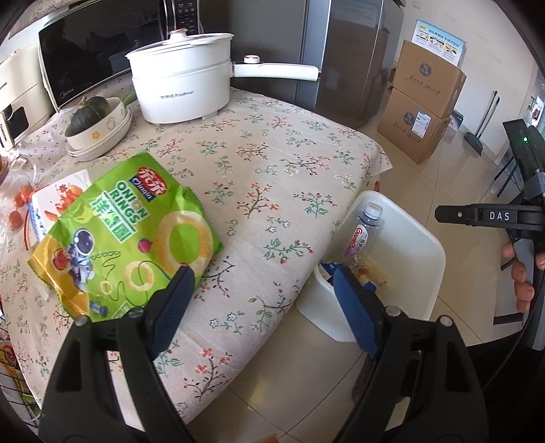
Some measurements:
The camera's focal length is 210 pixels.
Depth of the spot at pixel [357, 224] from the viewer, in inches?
14.4in from the camera.
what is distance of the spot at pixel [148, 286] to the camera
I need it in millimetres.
158mm.
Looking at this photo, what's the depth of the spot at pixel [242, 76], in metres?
The spot at pixel [242, 76] sits about 0.393m away.
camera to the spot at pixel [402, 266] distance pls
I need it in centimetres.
Somewhere near 37.9cm.
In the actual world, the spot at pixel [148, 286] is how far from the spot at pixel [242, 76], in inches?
I'd say 17.4in.
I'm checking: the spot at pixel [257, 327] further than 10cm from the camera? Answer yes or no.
Yes.
